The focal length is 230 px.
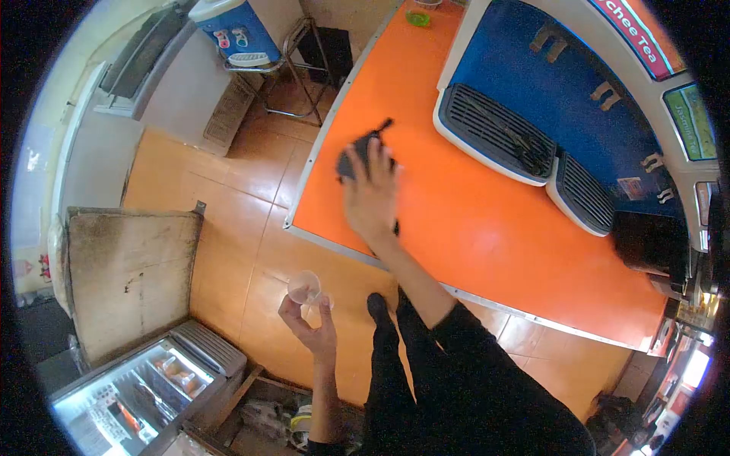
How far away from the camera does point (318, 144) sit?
0.416 m

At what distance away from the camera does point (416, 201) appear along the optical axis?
41.2 cm

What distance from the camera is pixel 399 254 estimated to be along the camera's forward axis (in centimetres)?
37.3

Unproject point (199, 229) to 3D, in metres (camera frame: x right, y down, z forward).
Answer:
(-1.108, -0.044, 1.230)

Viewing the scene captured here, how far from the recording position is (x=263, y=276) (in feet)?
4.146

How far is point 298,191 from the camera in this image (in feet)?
1.391

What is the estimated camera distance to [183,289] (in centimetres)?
115.3

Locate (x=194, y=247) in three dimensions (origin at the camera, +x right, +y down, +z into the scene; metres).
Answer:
(-1.129, 0.075, 1.205)

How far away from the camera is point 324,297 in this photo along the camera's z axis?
387 millimetres

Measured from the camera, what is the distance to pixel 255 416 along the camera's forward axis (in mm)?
998

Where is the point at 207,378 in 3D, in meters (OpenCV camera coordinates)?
(-0.907, 0.797, 0.887)

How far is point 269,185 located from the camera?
1.234 m
